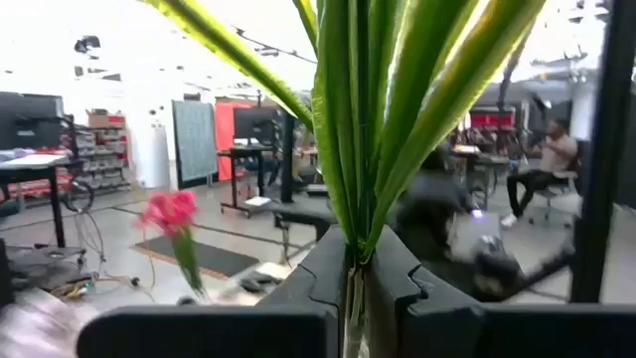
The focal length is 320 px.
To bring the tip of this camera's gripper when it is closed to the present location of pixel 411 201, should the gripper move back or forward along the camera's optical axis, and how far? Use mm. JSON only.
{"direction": "forward", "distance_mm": 214}

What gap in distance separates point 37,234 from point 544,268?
4466mm

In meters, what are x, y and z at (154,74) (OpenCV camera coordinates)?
(-2.728, -1.770, 5.238)

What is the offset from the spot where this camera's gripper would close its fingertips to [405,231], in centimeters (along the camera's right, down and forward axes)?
(7.8, 3.2, 22.2)

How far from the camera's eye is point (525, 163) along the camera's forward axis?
13.912 ft

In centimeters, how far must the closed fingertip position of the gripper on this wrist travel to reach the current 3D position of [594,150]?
56.6

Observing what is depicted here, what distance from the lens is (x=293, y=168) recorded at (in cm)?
123.9

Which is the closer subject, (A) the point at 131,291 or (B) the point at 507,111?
(A) the point at 131,291

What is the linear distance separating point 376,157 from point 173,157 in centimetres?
618.7

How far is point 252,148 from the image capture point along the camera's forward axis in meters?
4.322

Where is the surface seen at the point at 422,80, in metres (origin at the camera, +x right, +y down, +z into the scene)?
(0.025, -0.025, 0.079)

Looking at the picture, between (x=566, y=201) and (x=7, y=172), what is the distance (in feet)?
19.577

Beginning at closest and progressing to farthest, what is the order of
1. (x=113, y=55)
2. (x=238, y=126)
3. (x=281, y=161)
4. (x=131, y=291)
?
(x=281, y=161), (x=131, y=291), (x=238, y=126), (x=113, y=55)

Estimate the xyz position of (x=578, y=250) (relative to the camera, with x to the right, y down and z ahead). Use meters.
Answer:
(0.419, 0.110, 0.516)

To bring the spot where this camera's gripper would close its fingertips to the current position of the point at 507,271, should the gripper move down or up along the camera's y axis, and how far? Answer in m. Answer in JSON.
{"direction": "down", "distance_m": 0.062}

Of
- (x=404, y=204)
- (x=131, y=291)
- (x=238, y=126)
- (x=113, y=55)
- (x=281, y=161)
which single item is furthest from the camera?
(x=113, y=55)

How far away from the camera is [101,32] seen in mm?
4819

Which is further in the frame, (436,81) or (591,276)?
(591,276)

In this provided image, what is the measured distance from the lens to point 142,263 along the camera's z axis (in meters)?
3.022

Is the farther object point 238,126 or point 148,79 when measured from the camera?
point 148,79

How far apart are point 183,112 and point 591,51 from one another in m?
6.227

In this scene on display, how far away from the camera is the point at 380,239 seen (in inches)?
3.61

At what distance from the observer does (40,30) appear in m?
4.231

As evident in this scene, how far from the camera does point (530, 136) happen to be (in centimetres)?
430.2

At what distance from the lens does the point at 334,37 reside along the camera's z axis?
7.9cm

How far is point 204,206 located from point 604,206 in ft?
16.240

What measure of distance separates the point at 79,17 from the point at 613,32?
6064 mm
